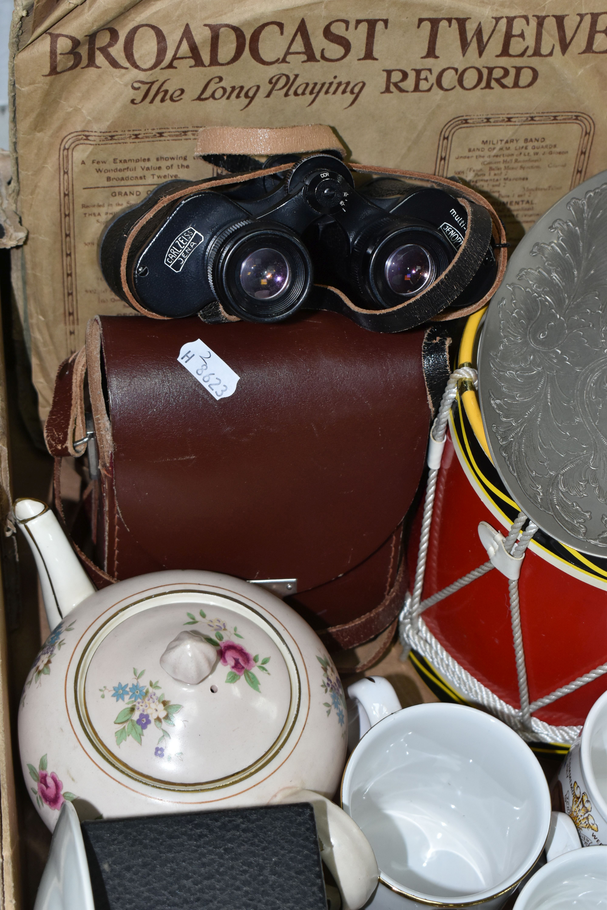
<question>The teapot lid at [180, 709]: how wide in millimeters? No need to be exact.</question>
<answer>Approximately 81 mm.</answer>
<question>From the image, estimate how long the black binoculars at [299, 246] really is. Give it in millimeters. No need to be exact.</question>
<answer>It's 161 mm long.</answer>
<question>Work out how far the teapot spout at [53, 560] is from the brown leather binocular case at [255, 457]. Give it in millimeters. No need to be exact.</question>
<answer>Roughly 94 mm in a straight line.</answer>
